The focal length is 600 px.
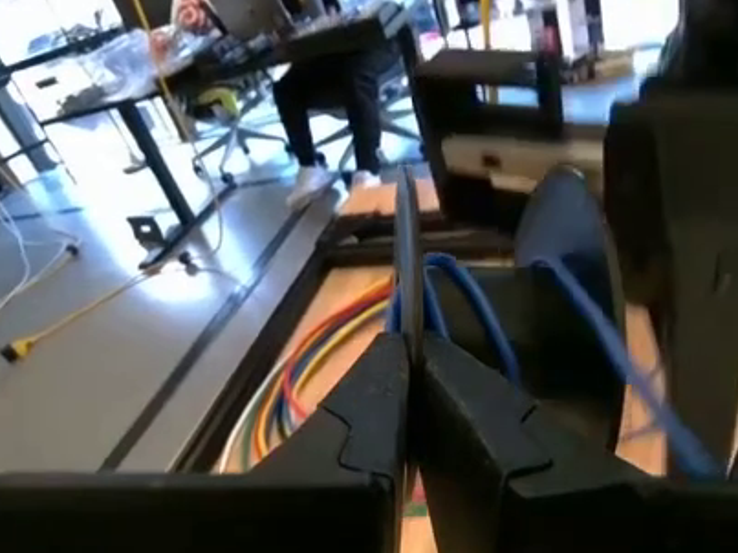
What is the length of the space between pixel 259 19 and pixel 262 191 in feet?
3.873

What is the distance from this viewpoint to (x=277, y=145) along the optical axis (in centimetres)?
350.9

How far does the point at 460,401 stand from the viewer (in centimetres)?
7.6

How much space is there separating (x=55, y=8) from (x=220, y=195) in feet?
5.365

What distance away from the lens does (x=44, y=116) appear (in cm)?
246.8

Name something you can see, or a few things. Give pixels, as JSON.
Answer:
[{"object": "blue cord", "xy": [484, 319]}]

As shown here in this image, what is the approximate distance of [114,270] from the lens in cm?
298.4

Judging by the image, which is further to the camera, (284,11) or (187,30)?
(187,30)

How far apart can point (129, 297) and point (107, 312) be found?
11.5 centimetres

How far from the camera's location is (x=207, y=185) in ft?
11.278

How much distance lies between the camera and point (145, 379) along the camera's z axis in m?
2.113

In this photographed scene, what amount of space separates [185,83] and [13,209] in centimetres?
297.7

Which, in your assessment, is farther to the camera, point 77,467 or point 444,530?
point 77,467

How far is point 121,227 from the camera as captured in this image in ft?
11.287

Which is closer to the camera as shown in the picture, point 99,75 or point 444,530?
point 444,530

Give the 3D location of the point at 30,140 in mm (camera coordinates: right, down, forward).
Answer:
(-2640, -1061, 4450)

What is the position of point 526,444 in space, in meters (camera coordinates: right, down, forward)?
(0.017, 0.018, 0.065)

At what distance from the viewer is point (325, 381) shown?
20.14 inches
